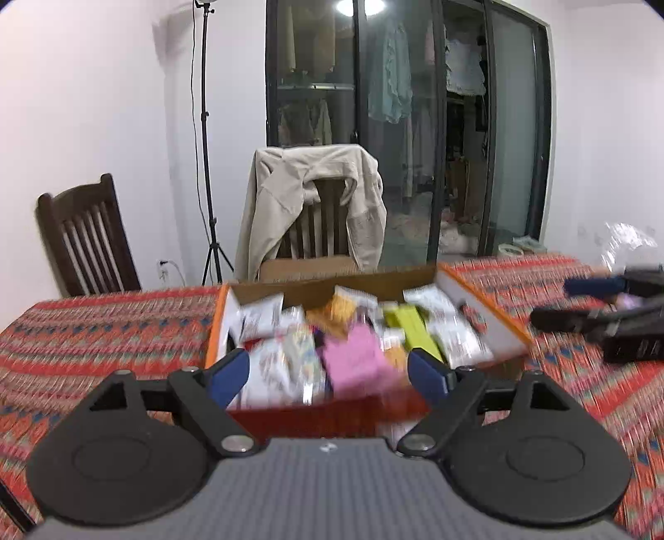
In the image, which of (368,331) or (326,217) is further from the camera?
(326,217)

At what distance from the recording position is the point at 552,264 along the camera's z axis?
0.630 metres

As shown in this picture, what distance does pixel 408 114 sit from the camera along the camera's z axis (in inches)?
86.10

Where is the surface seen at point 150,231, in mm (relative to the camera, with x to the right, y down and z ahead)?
(-840, -210, 1270)

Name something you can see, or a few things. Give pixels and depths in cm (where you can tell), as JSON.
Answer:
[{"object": "pink packet", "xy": [353, 366], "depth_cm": 30.3}, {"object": "light stand", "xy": [206, 146], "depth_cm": 137.1}, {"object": "red patterned tablecloth", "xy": [104, 328], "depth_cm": 40.3}, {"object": "dark wooden chair", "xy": [83, 237], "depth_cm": 65.8}, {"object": "crinkled plastic bag", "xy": [627, 245]}, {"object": "beige jacket", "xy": [282, 188], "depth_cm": 111.0}]

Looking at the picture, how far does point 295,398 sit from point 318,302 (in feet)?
0.633

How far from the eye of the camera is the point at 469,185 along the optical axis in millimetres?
3320

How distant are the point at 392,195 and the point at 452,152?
5.374 feet

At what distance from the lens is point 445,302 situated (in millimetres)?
409

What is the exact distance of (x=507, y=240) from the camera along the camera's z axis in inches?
91.41

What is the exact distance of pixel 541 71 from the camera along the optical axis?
5.564 ft

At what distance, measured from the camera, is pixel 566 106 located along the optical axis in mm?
1716

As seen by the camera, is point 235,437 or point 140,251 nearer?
point 235,437

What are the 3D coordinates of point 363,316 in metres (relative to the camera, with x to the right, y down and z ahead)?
(0.043, 0.052, 0.398)

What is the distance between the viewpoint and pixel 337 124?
1939 millimetres

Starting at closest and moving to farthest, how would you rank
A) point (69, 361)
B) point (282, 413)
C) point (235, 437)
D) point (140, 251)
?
point (235, 437)
point (282, 413)
point (69, 361)
point (140, 251)

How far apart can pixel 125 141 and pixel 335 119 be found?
1.408 m

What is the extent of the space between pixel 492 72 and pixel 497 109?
29.9cm
